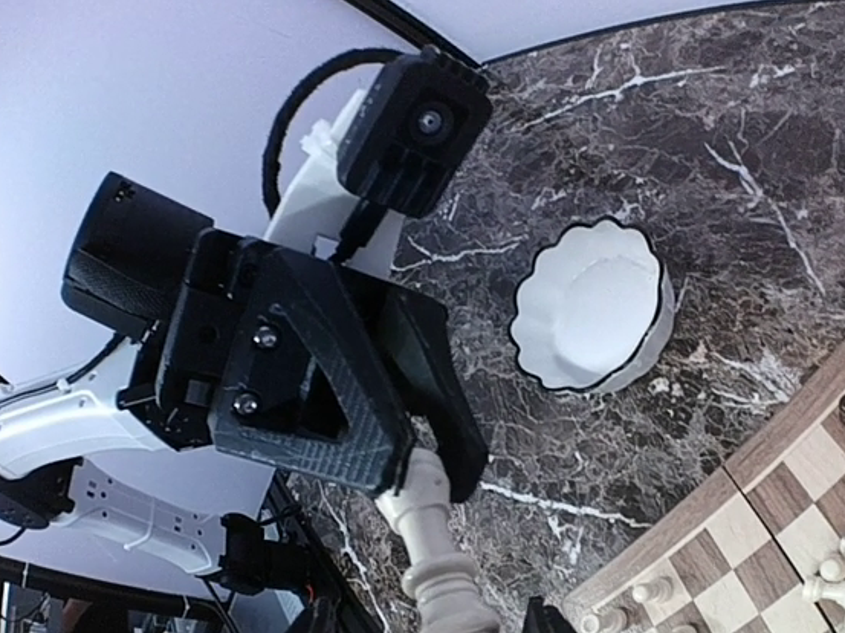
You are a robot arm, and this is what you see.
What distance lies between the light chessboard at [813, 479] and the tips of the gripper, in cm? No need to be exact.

24

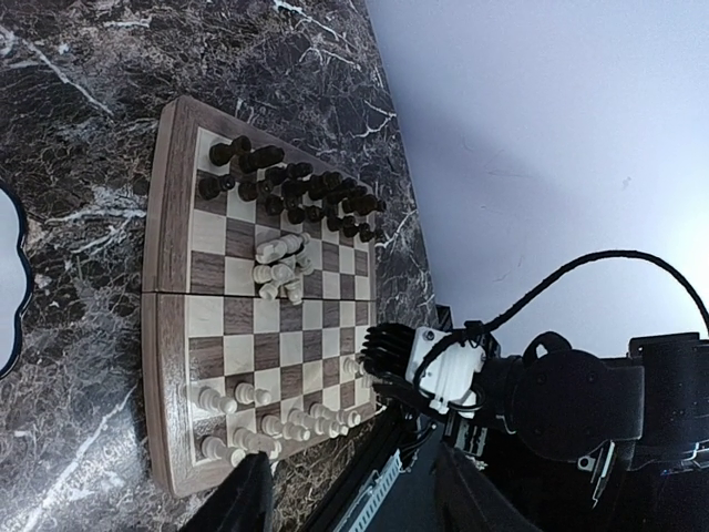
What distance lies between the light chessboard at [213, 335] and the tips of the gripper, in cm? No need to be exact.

19

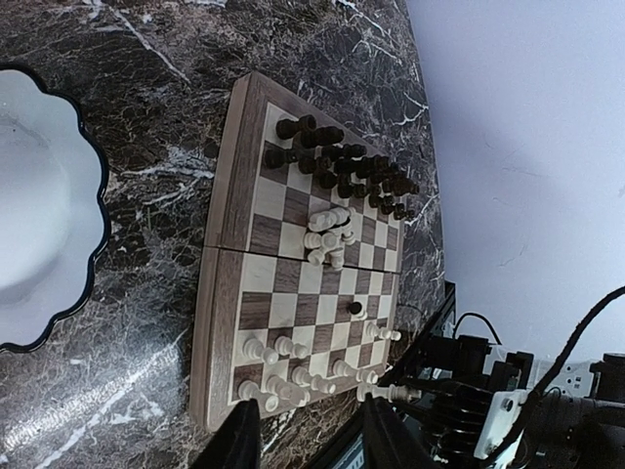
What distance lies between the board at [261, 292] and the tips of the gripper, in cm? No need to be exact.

17

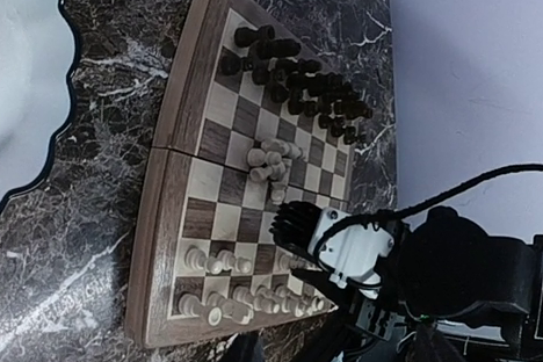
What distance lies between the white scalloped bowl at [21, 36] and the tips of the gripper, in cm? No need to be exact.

22

